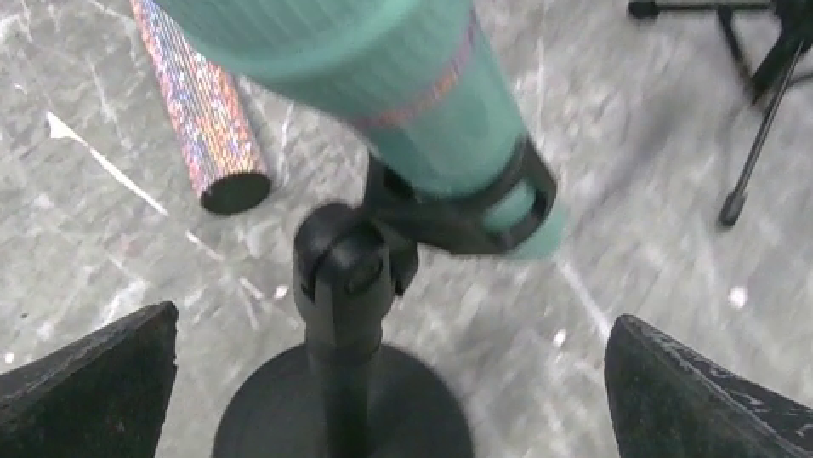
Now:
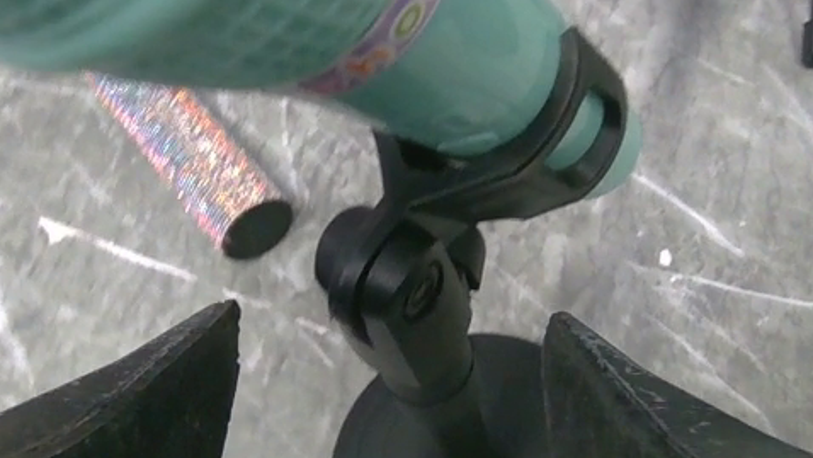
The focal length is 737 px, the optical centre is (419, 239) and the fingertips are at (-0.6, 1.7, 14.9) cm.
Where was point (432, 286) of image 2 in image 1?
[371, 275]
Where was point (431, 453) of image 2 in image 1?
[314, 422]
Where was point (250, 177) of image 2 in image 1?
[246, 147]
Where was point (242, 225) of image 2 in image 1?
[224, 183]
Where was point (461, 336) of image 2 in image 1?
[378, 327]
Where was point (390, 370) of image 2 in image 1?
[318, 326]
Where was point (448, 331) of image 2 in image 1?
[371, 313]
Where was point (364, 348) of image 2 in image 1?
[306, 301]
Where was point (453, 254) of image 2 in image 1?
[393, 260]
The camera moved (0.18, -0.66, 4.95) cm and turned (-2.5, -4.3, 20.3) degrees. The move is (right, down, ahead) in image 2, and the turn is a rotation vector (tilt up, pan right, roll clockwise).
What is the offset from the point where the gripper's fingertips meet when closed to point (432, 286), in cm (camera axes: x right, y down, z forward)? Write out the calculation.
In image 1: (371, 275)
Lens distortion: small
Without the rotation = (371, 275) rotated by (2.5, 4.3, -20.3) degrees = (435, 248)
Disparity in y = 248 - 286 = -38 px
Pixels from centre = 248 - 239 = 9 px
Depth = (focal length * move down - pixels from centre * move ahead) / disparity = (737 * (-0.66) - 9 * 4.95) / (-38) = (-486.42 - 44.55) / (-38) = -530.97 / (-38) = 14.0 cm
Right of the camera = (x - centre x) * depth / focal length = (432 - 419) * 14.0 / 737 = 0.2 cm
Down from the camera = (y - centre y) * depth / focal length = (286 - 239) * 14.0 / 737 = 0.9 cm
From the fingertips = (right, down, depth) - fingertips = (0.2, 0.9, 14.0) - (-0.6, 1.7, 14.9) = (0.8, -0.8, -0.9) cm
Would closing now pinch that exact spot? maybe
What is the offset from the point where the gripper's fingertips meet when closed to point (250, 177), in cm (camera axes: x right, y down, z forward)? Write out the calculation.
In image 1: (246, 147)
Lens distortion: small
Without the rotation = (246, 147) rotated by (2.5, 4.3, -20.3) degrees = (275, 172)
Disparity in x = 275 - 250 = 25 px
Pixels from centre = 275 - 419 = -144 px
Depth = (focal length * move right - pixels from centre * move ahead) / disparity = (737 * 0.18 - (-144) * 4.95) / 25 = (132.66 - (-712.8)) / 25 = 845.46 / 25 = 33.8 cm
Right of the camera = (x - centre x) * depth / focal length = (250 - 419) * 33.8 / 737 = -7.8 cm
Down from the camera = (y - centre y) * depth / focal length = (177 - 239) * 33.8 / 737 = -2.8 cm
From the fingertips = (right, down, depth) - fingertips = (-7.8, -2.8, 33.8) - (-0.6, 1.7, 14.9) = (-7.2, -4.5, 18.9) cm
Would closing now pinch that exact spot? no
